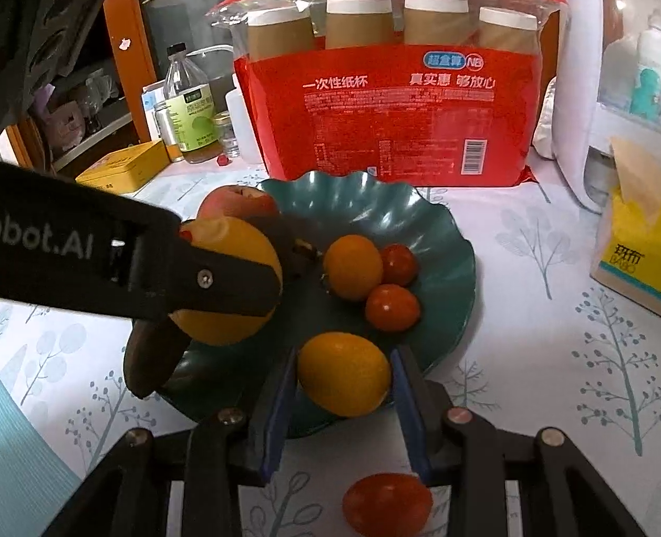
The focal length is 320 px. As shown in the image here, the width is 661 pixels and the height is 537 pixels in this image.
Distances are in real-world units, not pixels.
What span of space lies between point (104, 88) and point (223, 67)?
1.339 m

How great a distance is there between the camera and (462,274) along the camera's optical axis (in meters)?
0.190

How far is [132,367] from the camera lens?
5.44 inches

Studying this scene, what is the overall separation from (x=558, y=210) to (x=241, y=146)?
0.398 metres

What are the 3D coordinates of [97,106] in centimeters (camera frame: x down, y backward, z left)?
(-77.1, -108.8, 112.0)

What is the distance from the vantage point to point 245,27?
0.693ft

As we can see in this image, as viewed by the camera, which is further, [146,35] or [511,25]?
[146,35]

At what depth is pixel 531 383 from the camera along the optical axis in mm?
147

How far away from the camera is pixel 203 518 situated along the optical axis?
4.2cm

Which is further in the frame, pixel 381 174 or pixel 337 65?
pixel 381 174

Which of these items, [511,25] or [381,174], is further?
[381,174]

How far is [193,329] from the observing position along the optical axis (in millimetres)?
116

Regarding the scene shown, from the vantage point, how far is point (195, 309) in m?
0.089

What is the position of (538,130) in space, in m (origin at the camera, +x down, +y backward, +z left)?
(-0.206, -0.368, -0.305)

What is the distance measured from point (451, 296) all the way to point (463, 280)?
0.013 m

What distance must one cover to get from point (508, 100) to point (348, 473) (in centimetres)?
30.2

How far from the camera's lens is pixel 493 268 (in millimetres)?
216

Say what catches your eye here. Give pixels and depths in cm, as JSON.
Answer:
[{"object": "dark green scalloped plate", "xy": [442, 246], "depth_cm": 21.8}, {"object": "small yellow-orange citrus", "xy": [345, 374], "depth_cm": 10.7}, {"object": "red fruit", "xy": [387, 506], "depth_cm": 9.7}]
